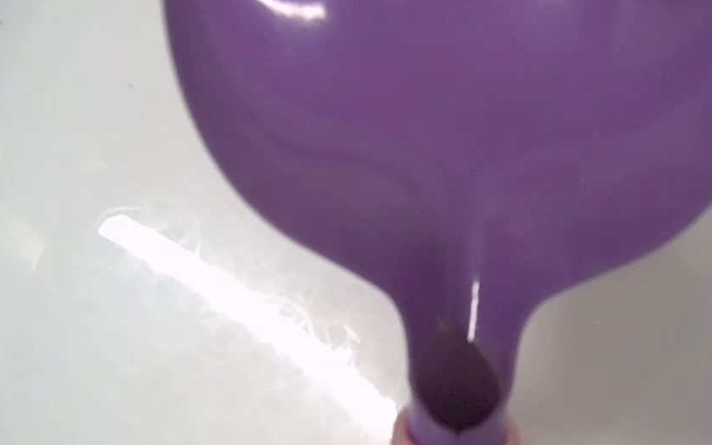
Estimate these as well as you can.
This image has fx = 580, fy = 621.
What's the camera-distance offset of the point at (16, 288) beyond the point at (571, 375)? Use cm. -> 2.1 cm
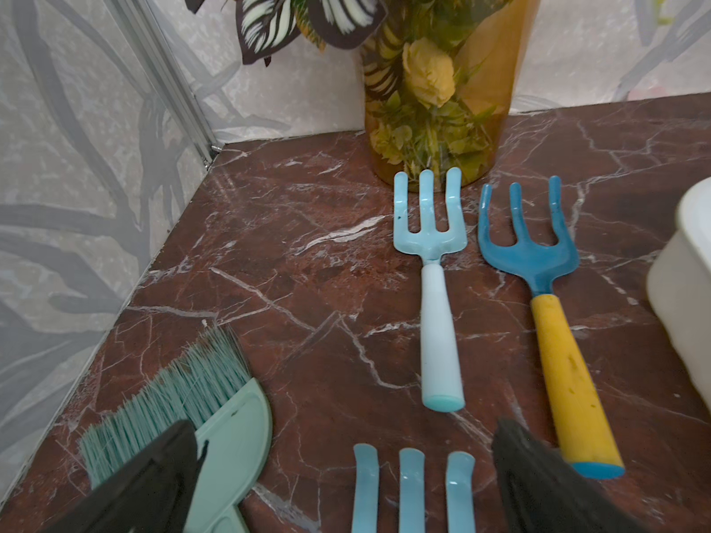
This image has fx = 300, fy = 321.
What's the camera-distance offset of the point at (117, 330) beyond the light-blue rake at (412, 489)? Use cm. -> 10.2 cm
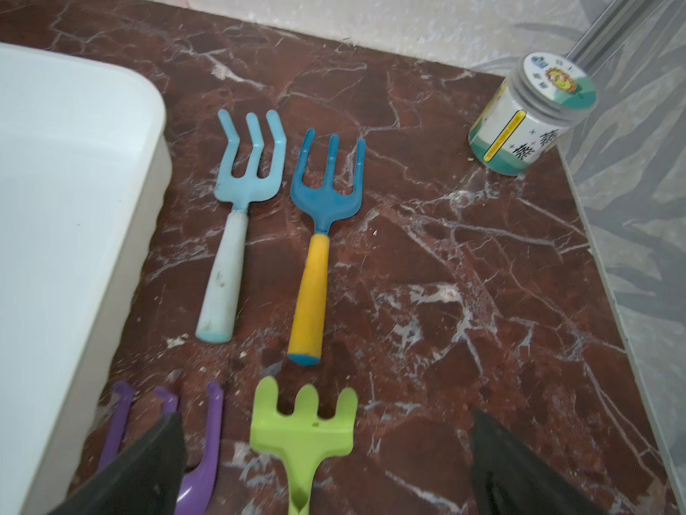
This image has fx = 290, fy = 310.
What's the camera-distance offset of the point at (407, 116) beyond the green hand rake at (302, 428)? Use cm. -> 16.9 cm
